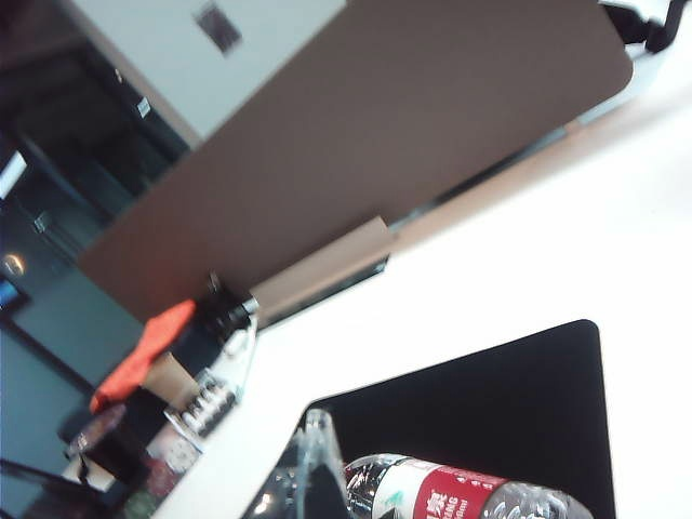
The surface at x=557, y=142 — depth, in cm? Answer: Close to 72.6 cm.
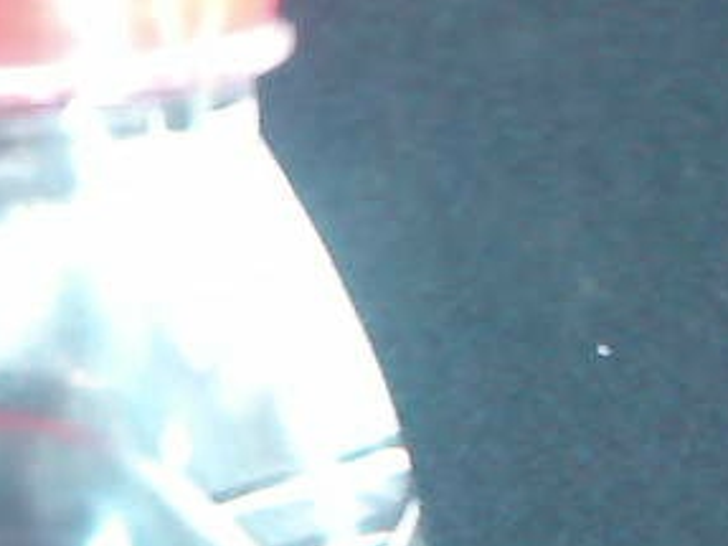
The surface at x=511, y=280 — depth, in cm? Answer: Close to 11.3 cm.
